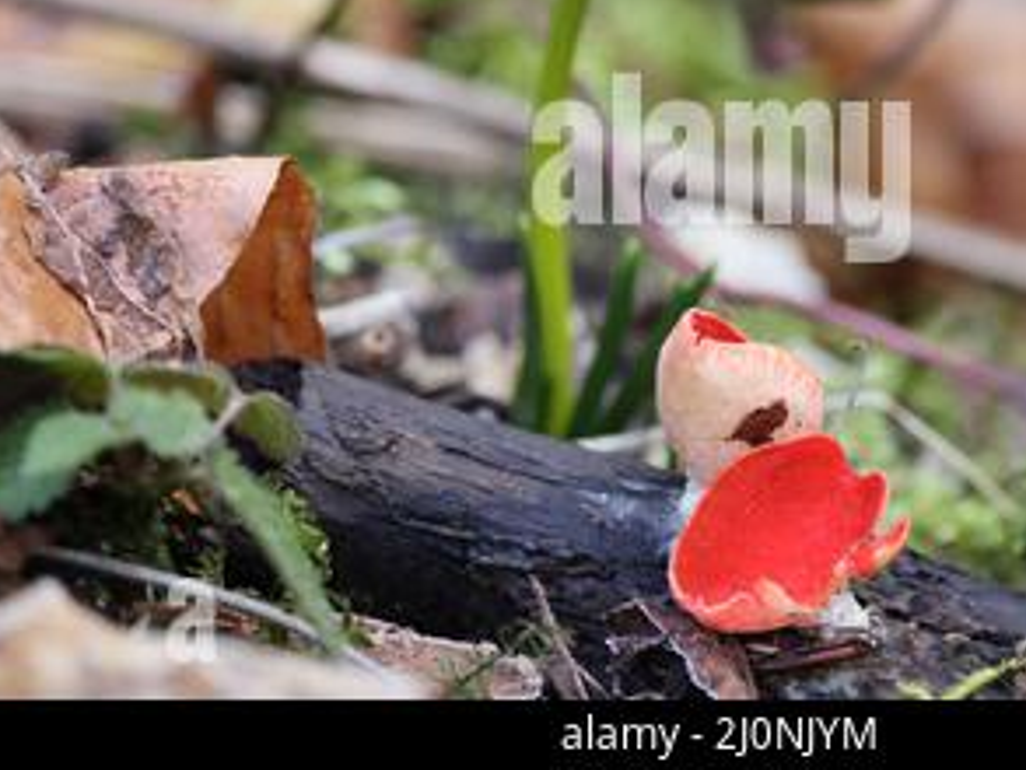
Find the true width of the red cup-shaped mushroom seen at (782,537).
3.3 centimeters
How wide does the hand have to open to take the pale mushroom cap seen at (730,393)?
2.4 centimeters
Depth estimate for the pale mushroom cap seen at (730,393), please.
44.7 centimeters
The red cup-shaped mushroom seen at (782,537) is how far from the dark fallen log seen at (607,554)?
2.5 centimeters
